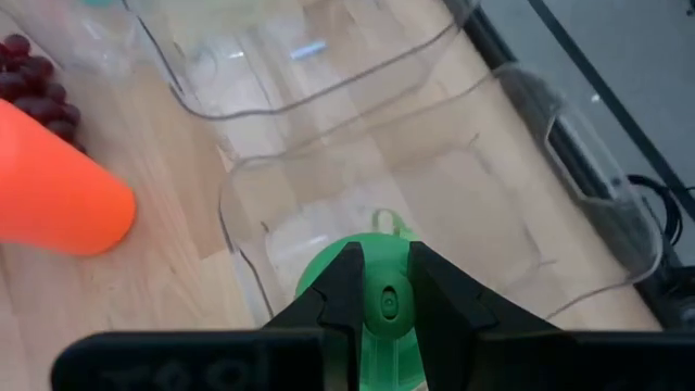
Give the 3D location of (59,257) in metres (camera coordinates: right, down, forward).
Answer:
(-0.239, 0.050, 0.288)

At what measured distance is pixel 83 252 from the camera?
0.908 ft

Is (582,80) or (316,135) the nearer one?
(316,135)

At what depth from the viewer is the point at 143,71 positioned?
1.144 ft

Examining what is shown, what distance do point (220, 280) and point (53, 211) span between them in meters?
0.124

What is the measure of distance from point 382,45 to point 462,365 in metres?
0.378

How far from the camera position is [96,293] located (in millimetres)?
282

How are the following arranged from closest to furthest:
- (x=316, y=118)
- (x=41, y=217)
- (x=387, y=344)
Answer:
(x=387, y=344)
(x=41, y=217)
(x=316, y=118)

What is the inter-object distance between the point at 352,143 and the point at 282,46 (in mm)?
134

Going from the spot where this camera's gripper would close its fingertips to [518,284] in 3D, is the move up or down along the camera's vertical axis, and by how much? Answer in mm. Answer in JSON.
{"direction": "down", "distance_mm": 59}

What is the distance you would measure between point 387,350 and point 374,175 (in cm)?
25.0

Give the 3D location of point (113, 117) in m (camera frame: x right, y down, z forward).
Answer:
(-0.222, -0.075, 0.330)

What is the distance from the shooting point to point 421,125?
358 millimetres

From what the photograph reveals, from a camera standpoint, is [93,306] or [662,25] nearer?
[93,306]

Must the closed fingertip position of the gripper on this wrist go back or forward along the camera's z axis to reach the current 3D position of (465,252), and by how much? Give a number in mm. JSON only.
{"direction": "forward", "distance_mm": 209}

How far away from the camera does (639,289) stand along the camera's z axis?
0.314m

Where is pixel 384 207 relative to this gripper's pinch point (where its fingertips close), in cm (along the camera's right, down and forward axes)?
(2.3, -0.9, 21.6)

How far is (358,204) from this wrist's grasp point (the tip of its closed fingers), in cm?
21.6

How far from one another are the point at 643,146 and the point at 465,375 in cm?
180.8

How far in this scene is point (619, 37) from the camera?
158.5 centimetres

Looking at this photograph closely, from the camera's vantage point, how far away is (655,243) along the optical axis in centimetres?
29.4

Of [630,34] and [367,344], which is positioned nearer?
[367,344]

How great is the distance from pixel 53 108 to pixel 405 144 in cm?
30.9

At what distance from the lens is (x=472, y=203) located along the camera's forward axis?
0.334 meters

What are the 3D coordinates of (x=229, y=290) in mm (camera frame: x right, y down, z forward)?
(-99, 78, 292)

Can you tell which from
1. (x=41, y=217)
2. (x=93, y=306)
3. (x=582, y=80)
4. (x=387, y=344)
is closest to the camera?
(x=387, y=344)

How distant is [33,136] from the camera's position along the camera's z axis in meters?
0.196
